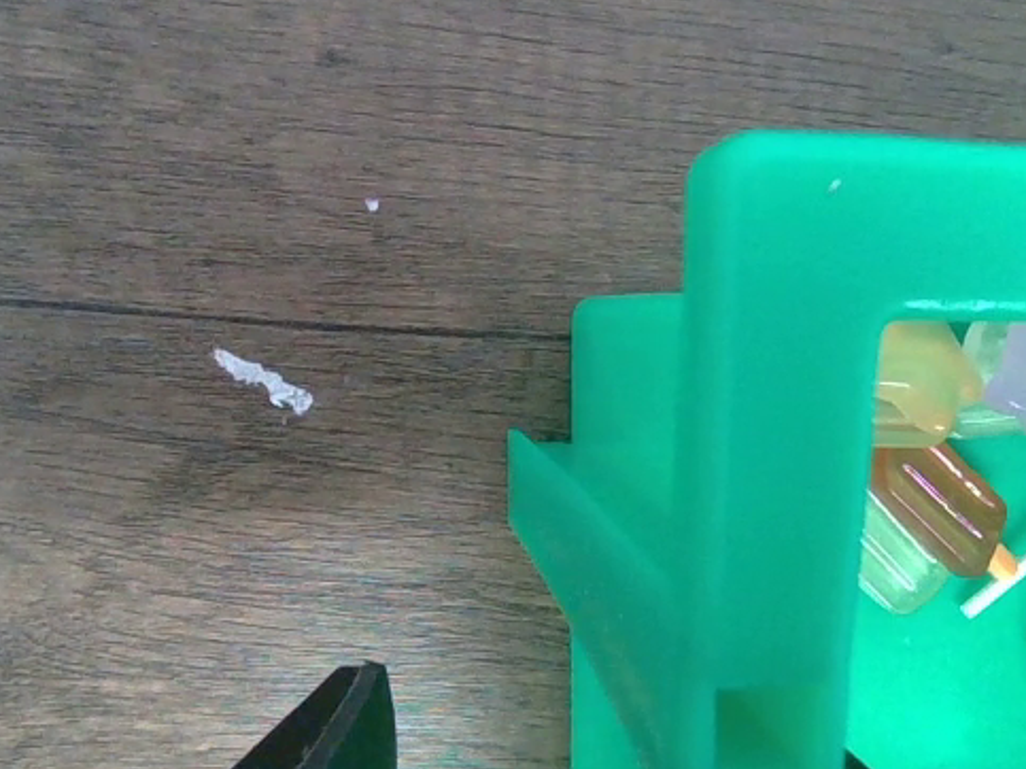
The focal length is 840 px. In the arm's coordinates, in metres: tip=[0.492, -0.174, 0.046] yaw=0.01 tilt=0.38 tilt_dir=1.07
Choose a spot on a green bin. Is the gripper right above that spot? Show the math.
Green bin: at (689, 530)
Where the gripper would land: (502, 613)
Error right in the image ~ 0.001 m
Error up in the image ~ 0.032 m
Image right, in the arm's axes = (cos(yaw), sin(yaw)) = (cos(0.01), sin(0.01)) = (1.000, 0.010)
Image up, in the arm's axes = (-sin(yaw), cos(yaw)) = (-0.010, 1.000)
Move = error right * image right + error up * image up = 0.001 * (1.000, 0.010) + 0.032 * (-0.010, 1.000) = (0.001, 0.032) m
Target = tip + move = (0.492, -0.174) + (0.001, 0.032) = (0.493, -0.142) m
Length of the move = sqrt(0.001**2 + 0.032**2) = 0.032 m
Lined up (within 0.02 m)? 0.032 >= 0.02, so no
